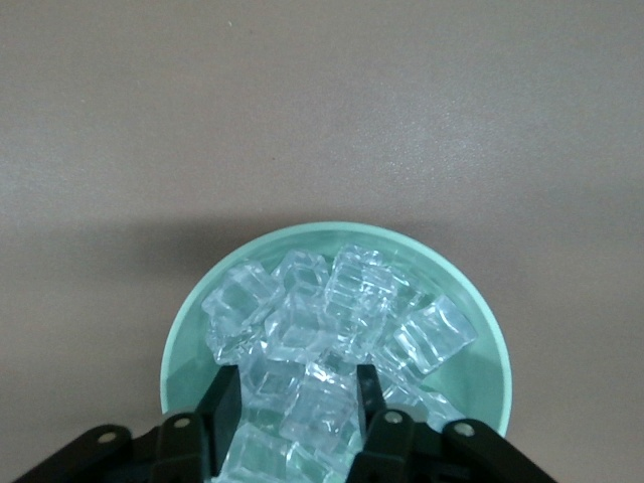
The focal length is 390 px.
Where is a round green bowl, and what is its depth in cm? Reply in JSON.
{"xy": [475, 379], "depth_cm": 15.7}
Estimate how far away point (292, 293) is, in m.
0.16
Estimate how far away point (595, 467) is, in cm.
20.6
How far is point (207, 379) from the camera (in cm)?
16.7
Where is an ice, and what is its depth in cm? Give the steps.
Location: (300, 331)
Edge pixels: (274, 359), (319, 308)
Apparent span = sqrt((319 - 274)**2 + (359 - 308)**2) = 68 px
Physical span ~ 2.9 cm
Distance from the camera = focal length * physical span / apparent span = 390 * 2.9 / 68 = 16.6 cm
